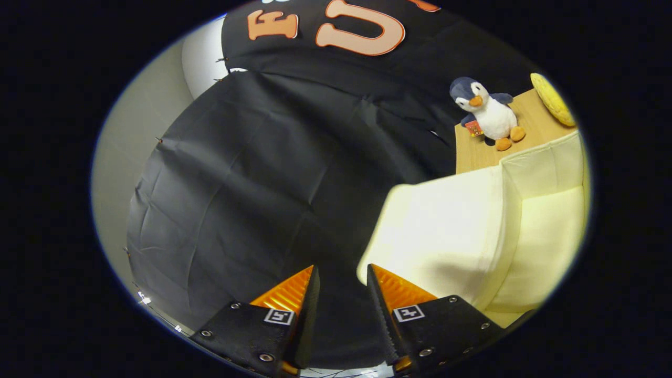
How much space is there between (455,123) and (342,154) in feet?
1.876

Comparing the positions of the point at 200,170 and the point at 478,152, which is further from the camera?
the point at 200,170

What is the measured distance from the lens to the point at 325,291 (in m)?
0.552

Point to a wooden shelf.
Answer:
[530,118]

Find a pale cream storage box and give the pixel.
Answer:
[451, 236]

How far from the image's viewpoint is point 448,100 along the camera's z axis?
50.5 cm

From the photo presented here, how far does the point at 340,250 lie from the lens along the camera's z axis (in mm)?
610

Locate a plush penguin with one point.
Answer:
(488, 113)

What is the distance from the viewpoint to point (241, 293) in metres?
0.482

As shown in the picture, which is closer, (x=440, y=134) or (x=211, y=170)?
(x=211, y=170)

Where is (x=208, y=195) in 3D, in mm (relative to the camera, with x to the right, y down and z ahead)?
(-532, -4, 545)

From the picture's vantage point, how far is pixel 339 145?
70.0 centimetres

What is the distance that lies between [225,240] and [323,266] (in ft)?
1.275

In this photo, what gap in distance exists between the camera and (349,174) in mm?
681

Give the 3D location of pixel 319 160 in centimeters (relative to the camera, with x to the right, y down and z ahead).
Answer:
(-8.5, -15.9, 66.5)

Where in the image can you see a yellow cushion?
(551, 98)

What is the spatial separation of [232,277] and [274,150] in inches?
24.04

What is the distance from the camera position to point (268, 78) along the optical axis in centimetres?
66.0

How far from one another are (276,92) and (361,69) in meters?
0.436

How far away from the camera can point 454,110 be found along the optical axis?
55.4 centimetres

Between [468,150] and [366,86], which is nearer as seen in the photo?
[468,150]
